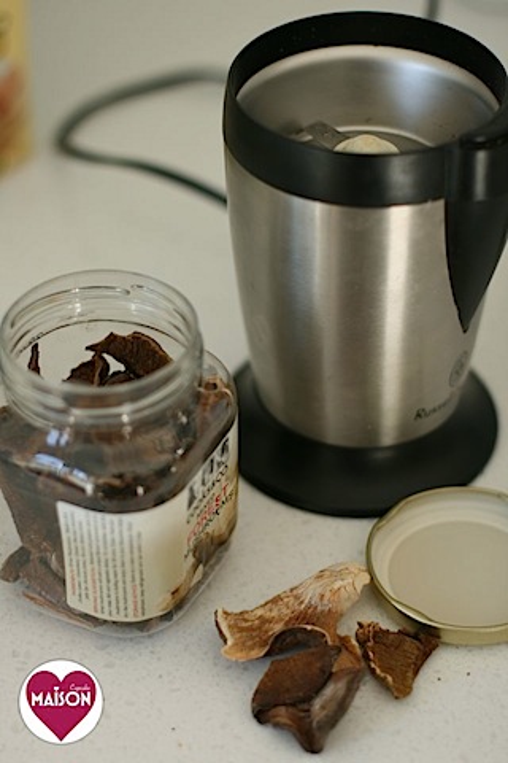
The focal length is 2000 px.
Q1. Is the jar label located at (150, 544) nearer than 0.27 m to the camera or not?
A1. No.

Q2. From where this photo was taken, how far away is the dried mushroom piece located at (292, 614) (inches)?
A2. Roughly 25.2 in.

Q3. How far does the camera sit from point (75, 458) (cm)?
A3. Roughly 61.9 cm.

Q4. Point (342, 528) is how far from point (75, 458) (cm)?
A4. Roughly 11.5 cm.

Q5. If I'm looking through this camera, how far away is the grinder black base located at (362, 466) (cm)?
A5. Roughly 70.5 cm.

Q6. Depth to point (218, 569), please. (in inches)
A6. Roughly 26.6 in.

